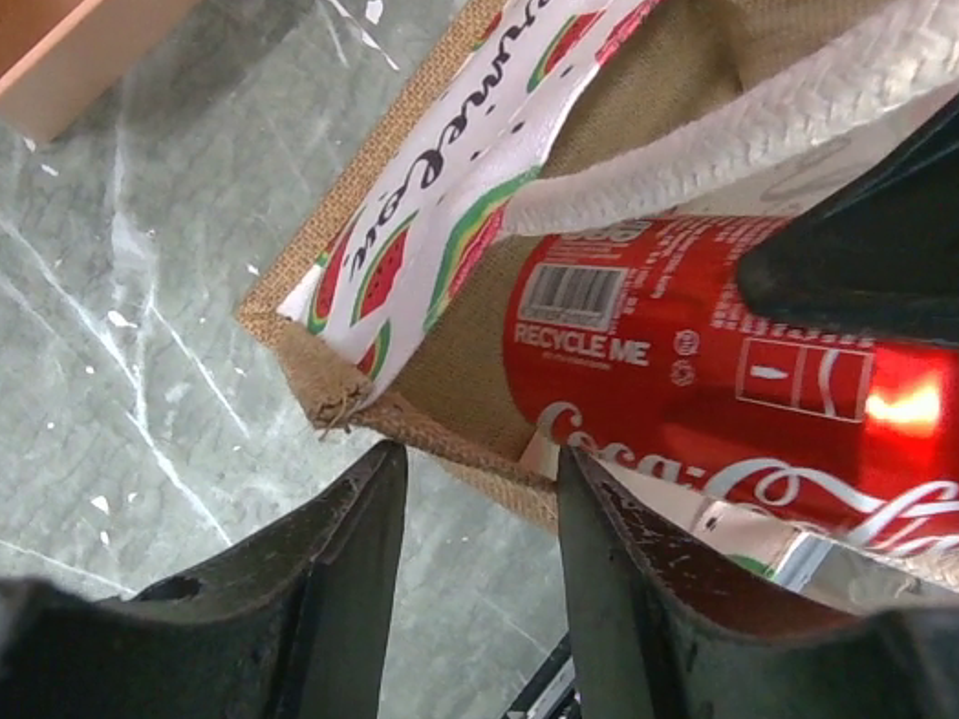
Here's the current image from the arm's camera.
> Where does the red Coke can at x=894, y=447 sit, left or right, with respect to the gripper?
Right.
